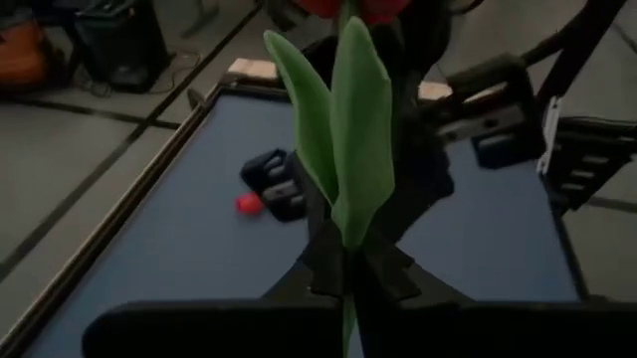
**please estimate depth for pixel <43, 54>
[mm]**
Around 2303 mm

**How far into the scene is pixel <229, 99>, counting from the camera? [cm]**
Around 80.3 cm

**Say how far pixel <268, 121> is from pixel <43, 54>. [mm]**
Around 2568 mm

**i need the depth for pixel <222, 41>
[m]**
Around 2.975 m

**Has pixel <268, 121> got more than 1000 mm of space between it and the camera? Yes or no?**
No

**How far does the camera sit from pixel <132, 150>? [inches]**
Around 77.5 in

